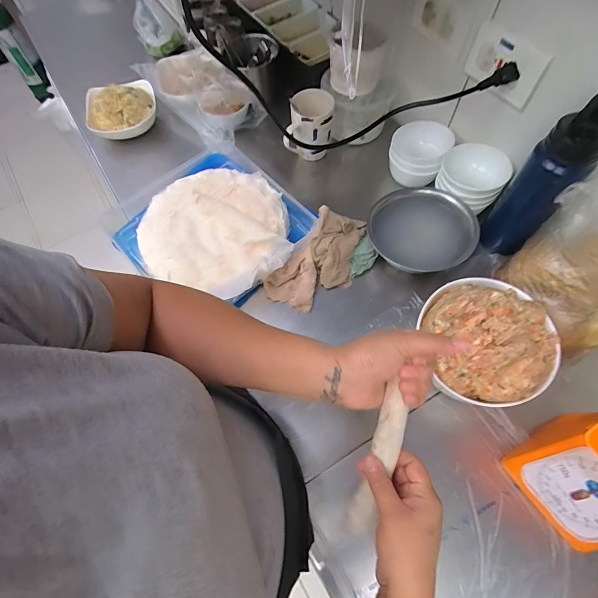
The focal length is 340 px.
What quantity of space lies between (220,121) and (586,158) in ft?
2.103

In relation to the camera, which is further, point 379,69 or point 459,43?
point 379,69

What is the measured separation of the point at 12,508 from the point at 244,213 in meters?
0.550

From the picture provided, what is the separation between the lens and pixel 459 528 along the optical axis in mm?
426

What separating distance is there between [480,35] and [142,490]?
69.3cm

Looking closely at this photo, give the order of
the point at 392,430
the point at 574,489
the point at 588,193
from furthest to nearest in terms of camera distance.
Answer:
the point at 588,193, the point at 574,489, the point at 392,430

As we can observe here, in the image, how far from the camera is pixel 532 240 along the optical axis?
535mm

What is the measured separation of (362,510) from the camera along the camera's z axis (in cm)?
34.2

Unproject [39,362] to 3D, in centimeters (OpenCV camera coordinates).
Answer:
(-12.2, 3.0, 15.4)

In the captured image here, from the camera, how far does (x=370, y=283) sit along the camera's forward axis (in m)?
0.609

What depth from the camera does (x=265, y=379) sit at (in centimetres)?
31.6

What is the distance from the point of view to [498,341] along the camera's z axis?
0.422 meters

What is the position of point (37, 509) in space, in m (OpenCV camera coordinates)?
(-0.106, 0.086, 0.127)

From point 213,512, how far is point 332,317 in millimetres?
434

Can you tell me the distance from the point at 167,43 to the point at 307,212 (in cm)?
61.6

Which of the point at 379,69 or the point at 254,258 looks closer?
the point at 254,258

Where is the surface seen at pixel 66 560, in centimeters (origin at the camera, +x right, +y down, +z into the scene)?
(-9.8, 11.1, 13.1)

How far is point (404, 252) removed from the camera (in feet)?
1.898

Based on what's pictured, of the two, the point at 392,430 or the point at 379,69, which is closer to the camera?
the point at 392,430

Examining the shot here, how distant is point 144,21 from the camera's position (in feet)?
2.838

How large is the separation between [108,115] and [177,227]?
1.153 feet

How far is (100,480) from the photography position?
150 mm

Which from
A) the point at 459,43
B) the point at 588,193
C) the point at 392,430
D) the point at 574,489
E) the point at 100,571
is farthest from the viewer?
the point at 459,43
